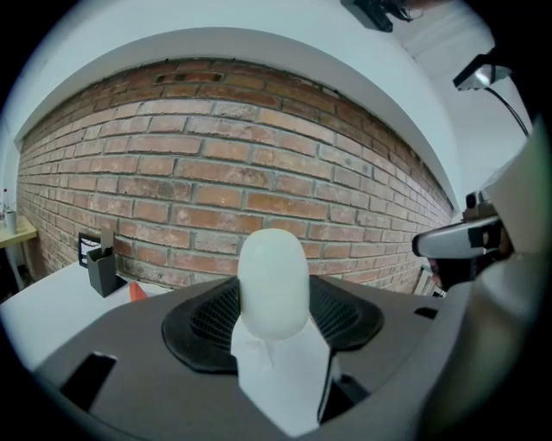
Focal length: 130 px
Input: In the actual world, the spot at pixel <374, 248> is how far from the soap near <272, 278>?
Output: around 553 millimetres
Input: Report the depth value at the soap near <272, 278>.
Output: around 87 millimetres
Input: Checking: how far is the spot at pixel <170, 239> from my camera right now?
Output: around 271 millimetres
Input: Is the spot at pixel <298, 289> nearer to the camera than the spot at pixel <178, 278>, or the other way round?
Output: the spot at pixel <298, 289>
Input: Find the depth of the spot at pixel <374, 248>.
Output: around 451 millimetres
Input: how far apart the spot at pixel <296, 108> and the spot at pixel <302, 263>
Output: around 415 millimetres
